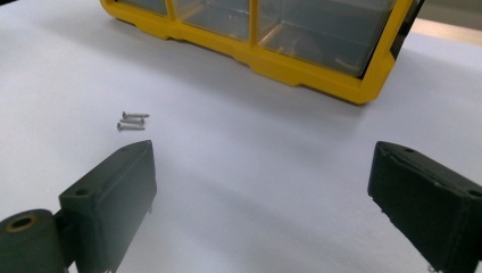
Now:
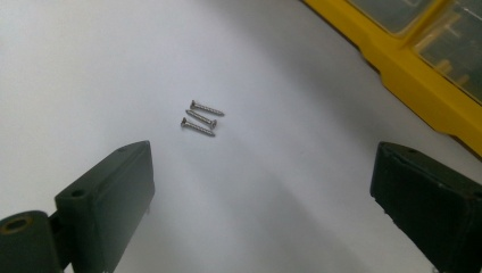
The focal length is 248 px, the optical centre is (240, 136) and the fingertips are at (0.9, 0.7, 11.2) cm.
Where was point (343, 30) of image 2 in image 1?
[218, 49]
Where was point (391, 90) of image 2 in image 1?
[260, 73]
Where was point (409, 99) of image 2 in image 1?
[272, 74]
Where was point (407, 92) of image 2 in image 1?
[269, 70]
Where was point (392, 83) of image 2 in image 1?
[258, 69]
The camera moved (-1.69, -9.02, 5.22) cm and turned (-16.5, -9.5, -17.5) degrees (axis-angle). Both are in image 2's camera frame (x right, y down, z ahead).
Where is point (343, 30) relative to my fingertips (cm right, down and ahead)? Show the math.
Match in image 1: (218, 49)
Lens distortion: small
With the camera's turn undone = (218, 49) rotated by (16.5, 9.5, 17.5) degrees = (303, -40)
Disparity in y = -40 - 30 = -70 px
Pixels from centre = -40 - 136 = -176 px
Depth = (focal length * move down - pixels from centre * move ahead) / disparity = (248 * (-9.02) - (-176) * 5.22) / (-70) = (-2236.96 - (-918.72)) / (-70) = -1318.24 / (-70) = 18.8 cm
Right of the camera: about 8.0 cm
Down from the camera: about -8.1 cm
From the fingertips = (right, down, depth) - fingertips = (8.0, -8.1, 18.8) - (0.9, 0.7, 11.2) = (7.1, -8.8, 7.6) cm
Between the fingers? no
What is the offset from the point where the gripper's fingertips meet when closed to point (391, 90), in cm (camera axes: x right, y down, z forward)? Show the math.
Match in image 1: (260, 73)
Lens distortion: small
With the camera's turn undone = (260, 73) rotated by (16.5, 9.5, 17.5) degrees = (341, 3)
Disparity in y = 3 - 90 = -87 px
Pixels from centre = 3 - 136 = -133 px
Depth = (focal length * move down - pixels from centre * move ahead) / disparity = (248 * (-9.02) - (-133) * 5.22) / (-87) = (-2236.96 - (-694.26)) / (-87) = -1542.7 / (-87) = 17.7 cm
Right of the camera: about 10.9 cm
Down from the camera: about -3.3 cm
From the fingertips = (right, down, depth) - fingertips = (10.9, -3.3, 17.7) - (0.9, 0.7, 11.2) = (10.0, -4.0, 6.5) cm
Between the fingers? no
